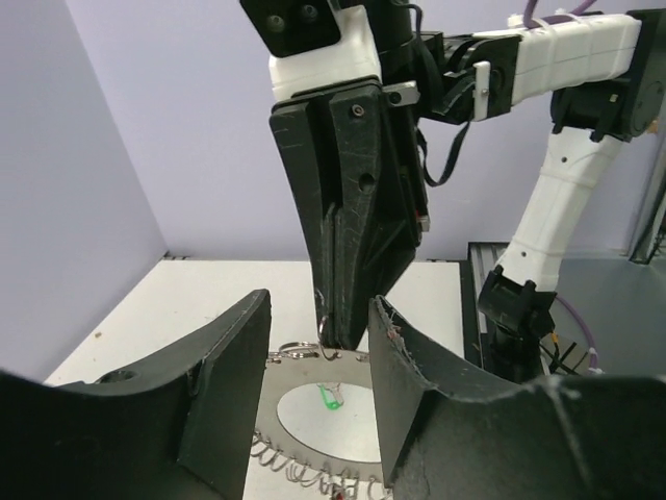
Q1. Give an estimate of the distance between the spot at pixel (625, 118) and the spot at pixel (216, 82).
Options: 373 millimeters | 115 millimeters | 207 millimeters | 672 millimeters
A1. 672 millimeters

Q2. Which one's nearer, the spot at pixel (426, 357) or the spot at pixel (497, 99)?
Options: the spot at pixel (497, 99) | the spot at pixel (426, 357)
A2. the spot at pixel (426, 357)

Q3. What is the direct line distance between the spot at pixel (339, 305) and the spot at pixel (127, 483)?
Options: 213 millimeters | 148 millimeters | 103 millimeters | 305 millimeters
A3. 148 millimeters

